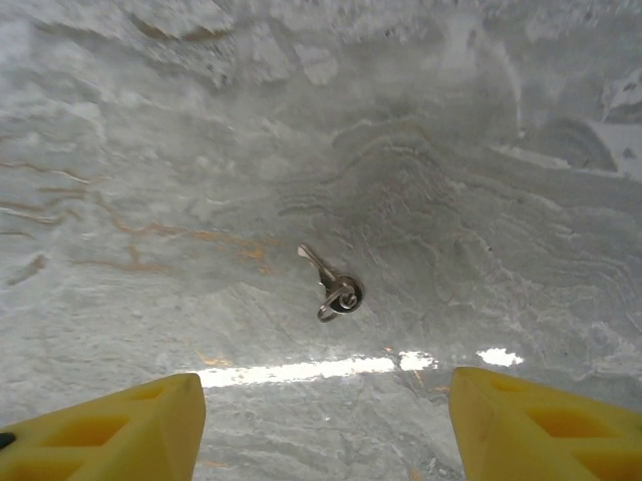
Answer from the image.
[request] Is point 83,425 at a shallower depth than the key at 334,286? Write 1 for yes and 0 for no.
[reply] 1
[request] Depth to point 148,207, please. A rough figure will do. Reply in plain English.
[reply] The depth is 15 centimetres.
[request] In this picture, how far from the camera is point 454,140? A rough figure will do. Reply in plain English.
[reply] About 13 centimetres from the camera.
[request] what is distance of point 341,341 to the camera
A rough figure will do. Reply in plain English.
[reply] 15 centimetres, roughly.
